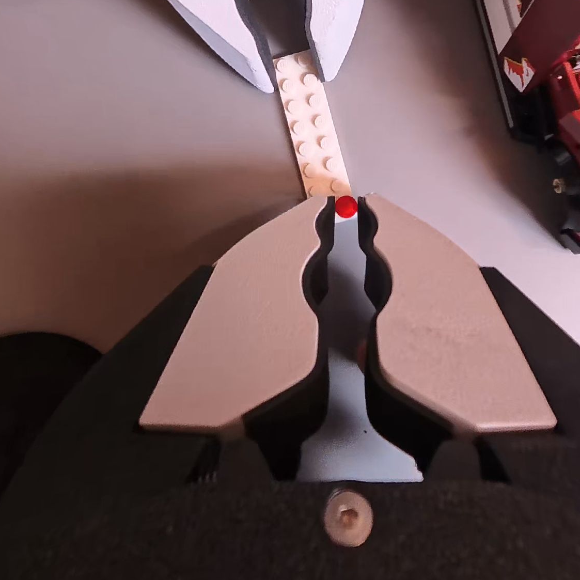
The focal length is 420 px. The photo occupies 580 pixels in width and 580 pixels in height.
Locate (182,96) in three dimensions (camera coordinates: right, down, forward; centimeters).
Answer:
(-3.9, -7.5, 15.6)

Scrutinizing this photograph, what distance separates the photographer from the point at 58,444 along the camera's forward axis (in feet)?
0.232

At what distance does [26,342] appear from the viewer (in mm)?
167

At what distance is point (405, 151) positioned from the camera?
14.2 centimetres

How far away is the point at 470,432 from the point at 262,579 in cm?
3.4

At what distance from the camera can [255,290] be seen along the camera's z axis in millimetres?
92

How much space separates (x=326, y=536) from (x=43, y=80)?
0.187 metres

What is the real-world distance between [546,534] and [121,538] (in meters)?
0.049

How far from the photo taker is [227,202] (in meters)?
0.157

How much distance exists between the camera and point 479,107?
135mm

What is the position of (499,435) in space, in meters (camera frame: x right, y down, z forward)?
(0.032, 0.021, 0.063)

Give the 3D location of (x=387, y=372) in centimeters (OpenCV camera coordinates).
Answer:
(1.8, 1.3, 7.3)

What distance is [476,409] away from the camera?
0.215ft

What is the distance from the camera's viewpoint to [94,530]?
0.061 m

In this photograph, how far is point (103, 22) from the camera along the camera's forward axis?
0.524 ft
